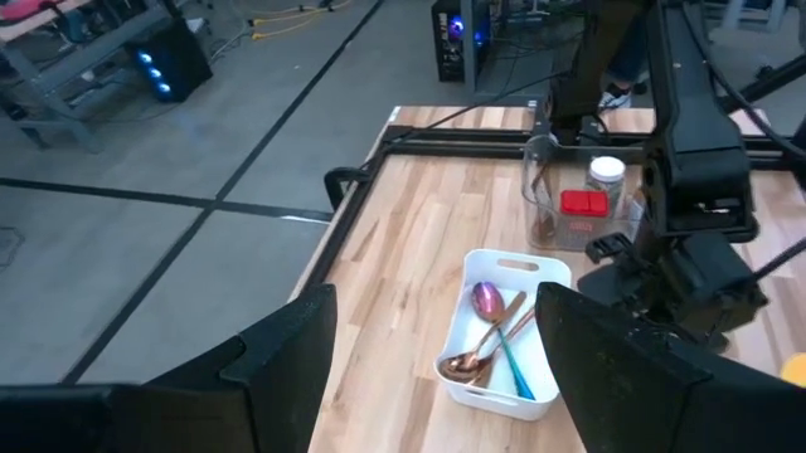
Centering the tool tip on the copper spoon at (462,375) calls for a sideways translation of 56 millimeters to the right.
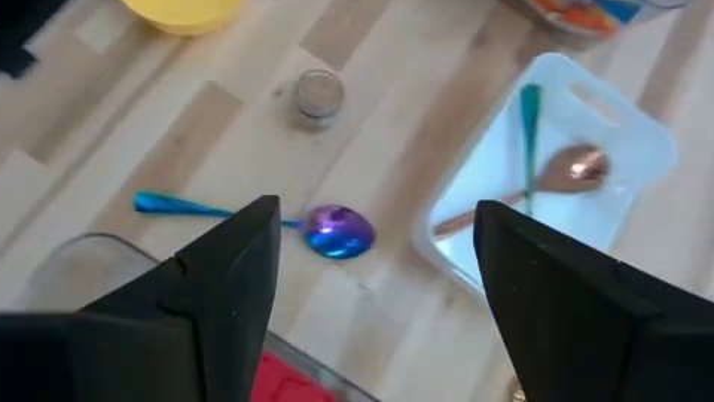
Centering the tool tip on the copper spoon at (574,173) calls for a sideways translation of 203 millimeters to the right.
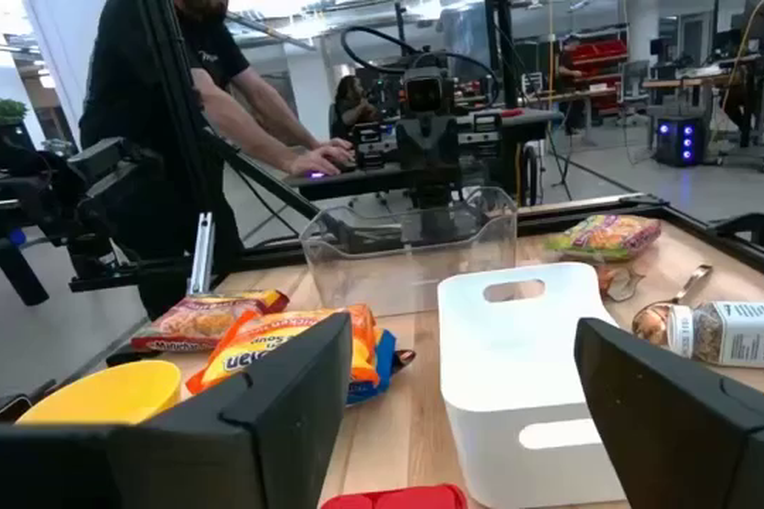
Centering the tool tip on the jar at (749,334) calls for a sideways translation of 248 millimeters to the right.
